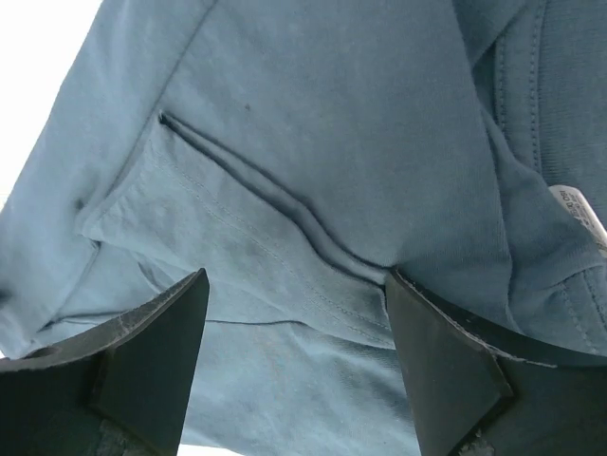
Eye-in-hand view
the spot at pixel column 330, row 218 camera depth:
150 mm
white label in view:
Yes
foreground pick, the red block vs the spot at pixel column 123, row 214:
Not visible
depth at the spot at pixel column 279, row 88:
143 mm
